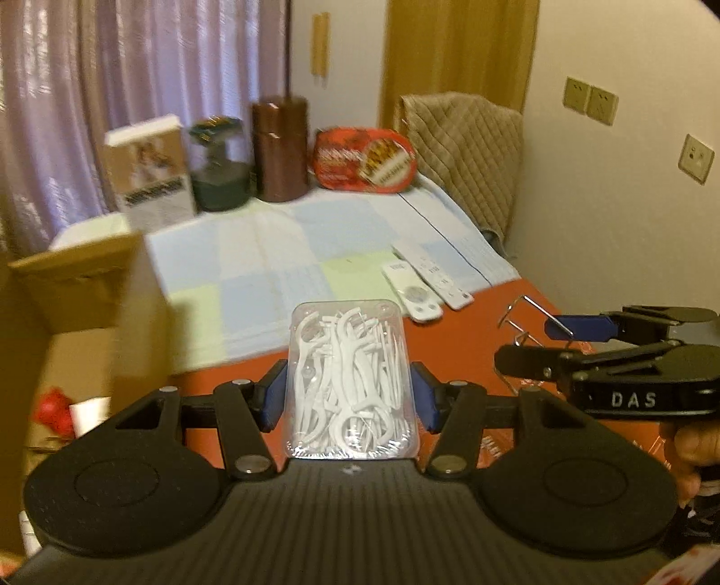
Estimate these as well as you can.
1. I want the one farther from the camera, the pale checked cloth at 270,252 or the red bench at 473,342.
The pale checked cloth.
2. What distance separates the surface at 492,456 from the camera? Roughly is fine.
0.27 meters.
3. Say the depth of the open cardboard box at 85,288. Roughly is fine.
0.31 meters.
4. What's the camera depth reading for the surface at 535,295? Roughly is fine.
0.46 meters.
5. depth from camera for the surface at 196,117
Roughly is fine.
1.18 meters.
6. From where this photo was taken, how far away is the surface at 233,457? Roughly is fine.
0.06 meters.
7. What depth does the camera see the surface at 624,201 at? Roughly is fine.
0.64 meters.
8. How far is the pale checked cloth at 270,252 from the red bench at 473,342? Roughly is fine.
0.32 meters.
